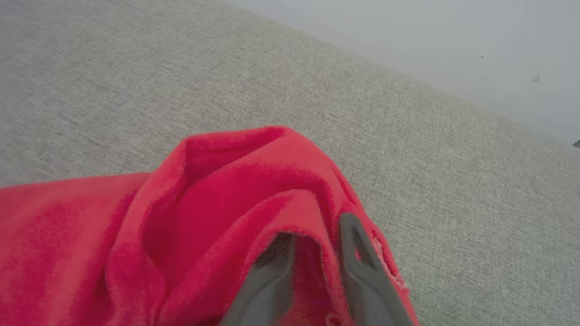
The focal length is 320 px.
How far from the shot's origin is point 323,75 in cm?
23.7

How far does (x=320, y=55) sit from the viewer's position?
0.784 feet

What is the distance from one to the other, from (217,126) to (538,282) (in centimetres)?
20.7

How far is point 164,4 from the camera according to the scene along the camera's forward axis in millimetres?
248

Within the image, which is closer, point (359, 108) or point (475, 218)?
point (475, 218)

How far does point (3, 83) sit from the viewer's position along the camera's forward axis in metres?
0.182

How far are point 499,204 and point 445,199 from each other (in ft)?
0.134

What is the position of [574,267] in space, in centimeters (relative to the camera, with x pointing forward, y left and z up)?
(18.2, -17.7, -6.5)

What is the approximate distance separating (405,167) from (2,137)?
221 mm

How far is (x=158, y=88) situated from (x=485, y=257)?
216 millimetres

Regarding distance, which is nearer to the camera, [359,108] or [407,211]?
[407,211]

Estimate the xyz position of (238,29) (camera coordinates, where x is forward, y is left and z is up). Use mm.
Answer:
(247, 39, 102)

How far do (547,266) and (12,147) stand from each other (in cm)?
30.0

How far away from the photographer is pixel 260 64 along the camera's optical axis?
0.229 meters

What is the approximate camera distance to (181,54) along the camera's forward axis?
0.220 metres

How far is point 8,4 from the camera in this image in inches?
8.71

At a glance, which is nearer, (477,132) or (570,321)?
(570,321)

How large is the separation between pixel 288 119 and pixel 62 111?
123 mm

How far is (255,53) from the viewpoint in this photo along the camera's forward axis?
0.235 m

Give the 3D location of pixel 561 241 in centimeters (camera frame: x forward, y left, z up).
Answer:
(19.1, -17.6, -5.1)

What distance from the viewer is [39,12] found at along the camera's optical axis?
0.222 meters
